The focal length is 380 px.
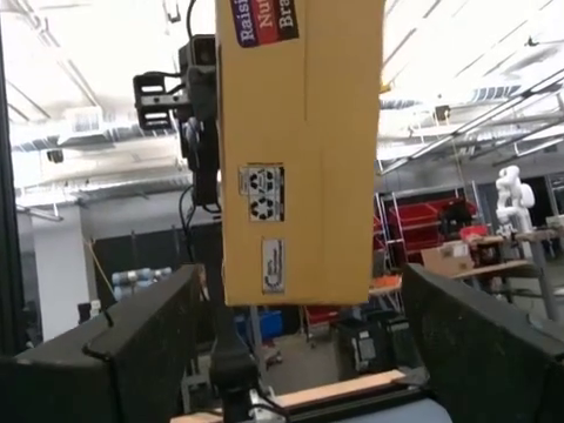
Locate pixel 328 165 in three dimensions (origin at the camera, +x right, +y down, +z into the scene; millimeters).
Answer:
(16, -16, 130)

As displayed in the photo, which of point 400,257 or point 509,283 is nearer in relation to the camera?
point 509,283

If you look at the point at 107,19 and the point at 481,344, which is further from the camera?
the point at 107,19

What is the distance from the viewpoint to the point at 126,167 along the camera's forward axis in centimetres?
454.8

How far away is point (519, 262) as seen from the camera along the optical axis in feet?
11.410

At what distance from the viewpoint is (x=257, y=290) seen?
13.7 centimetres

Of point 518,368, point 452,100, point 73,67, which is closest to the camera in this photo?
point 518,368

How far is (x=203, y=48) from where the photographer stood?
0.440 m

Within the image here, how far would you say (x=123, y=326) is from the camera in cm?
6.5

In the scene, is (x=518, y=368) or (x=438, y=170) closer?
(x=518, y=368)

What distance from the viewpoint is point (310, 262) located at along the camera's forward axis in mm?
135

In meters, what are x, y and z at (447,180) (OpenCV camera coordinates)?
(2.339, -0.443, 5.483)

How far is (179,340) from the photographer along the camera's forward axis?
0.085 metres

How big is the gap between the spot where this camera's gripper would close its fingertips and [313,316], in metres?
4.766

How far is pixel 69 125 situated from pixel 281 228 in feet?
13.701

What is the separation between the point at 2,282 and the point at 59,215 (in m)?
4.752

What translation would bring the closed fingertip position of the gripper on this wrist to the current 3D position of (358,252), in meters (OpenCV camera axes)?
(0.023, -0.005, 0.024)

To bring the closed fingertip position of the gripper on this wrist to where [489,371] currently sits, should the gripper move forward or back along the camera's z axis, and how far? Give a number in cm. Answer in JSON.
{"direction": "back", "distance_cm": 3.8}

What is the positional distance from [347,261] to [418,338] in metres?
0.042

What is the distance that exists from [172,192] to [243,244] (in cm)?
491.6

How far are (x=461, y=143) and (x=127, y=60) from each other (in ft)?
14.781

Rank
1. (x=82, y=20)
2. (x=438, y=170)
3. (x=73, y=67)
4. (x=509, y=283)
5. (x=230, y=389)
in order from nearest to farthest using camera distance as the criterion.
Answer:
1. (x=230, y=389)
2. (x=82, y=20)
3. (x=73, y=67)
4. (x=509, y=283)
5. (x=438, y=170)

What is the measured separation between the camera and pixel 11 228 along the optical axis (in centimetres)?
64.5

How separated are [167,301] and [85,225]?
5353mm

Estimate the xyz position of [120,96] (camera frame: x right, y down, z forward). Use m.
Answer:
(-1.628, -1.153, 3.695)

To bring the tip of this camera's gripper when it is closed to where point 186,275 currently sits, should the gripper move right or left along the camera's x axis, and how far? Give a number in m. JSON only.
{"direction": "left", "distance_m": 0.029}

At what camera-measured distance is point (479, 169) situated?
17.998 feet
